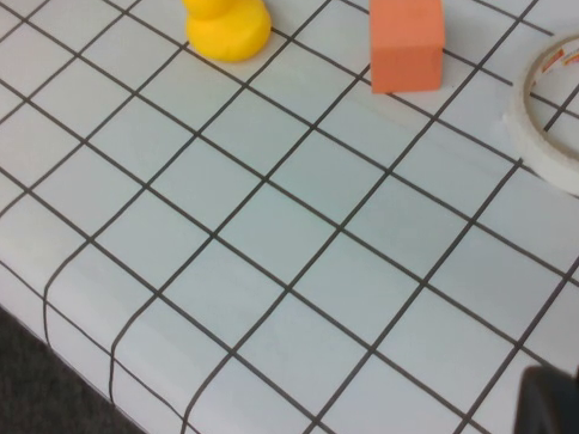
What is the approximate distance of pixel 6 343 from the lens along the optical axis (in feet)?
3.995

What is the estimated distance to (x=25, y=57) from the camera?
425mm

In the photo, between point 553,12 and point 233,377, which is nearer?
point 233,377

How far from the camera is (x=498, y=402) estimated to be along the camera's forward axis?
12.05 inches

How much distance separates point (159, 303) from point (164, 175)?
7.2 centimetres

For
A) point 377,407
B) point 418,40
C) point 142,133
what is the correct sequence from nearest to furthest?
1. point 377,407
2. point 418,40
3. point 142,133

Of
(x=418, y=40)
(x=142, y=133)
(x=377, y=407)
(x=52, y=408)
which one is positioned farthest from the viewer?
(x=52, y=408)

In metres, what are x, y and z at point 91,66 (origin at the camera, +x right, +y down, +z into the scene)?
(-0.115, -0.088, 0.418)

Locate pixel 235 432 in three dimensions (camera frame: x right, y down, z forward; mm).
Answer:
(-24, 93, 312)

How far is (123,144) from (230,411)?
15.9cm

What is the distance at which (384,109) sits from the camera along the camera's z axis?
383 millimetres

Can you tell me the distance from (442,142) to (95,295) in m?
0.189

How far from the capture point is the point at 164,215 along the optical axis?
1.199 ft

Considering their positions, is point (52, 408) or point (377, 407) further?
point (52, 408)

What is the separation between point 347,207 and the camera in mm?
358

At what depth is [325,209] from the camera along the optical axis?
35.8 centimetres

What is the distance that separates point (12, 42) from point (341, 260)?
244 mm

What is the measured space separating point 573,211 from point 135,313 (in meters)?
0.212

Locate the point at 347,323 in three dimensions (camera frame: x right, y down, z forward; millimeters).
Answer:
(26, 48, 329)

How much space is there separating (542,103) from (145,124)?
20.9cm

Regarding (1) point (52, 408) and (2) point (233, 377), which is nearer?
(2) point (233, 377)

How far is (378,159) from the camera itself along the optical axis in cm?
36.9

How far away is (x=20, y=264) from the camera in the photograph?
0.365 meters
